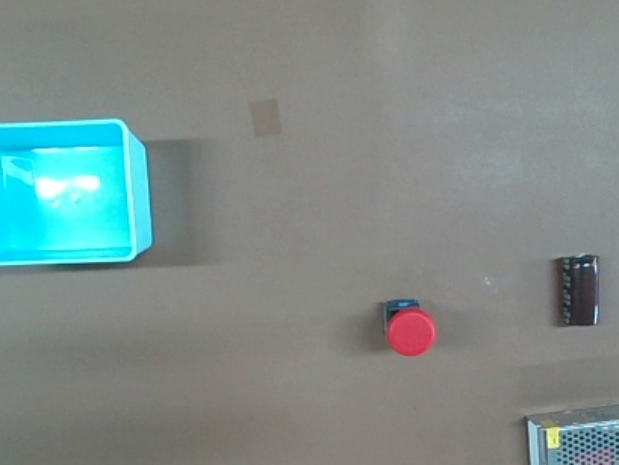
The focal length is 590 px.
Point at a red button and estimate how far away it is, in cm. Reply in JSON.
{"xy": [410, 332], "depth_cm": 46.6}
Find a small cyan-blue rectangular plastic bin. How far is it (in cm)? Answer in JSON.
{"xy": [43, 193], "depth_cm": 51.9}
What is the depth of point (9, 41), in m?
0.501
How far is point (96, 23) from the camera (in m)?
0.499
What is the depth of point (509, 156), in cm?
51.7
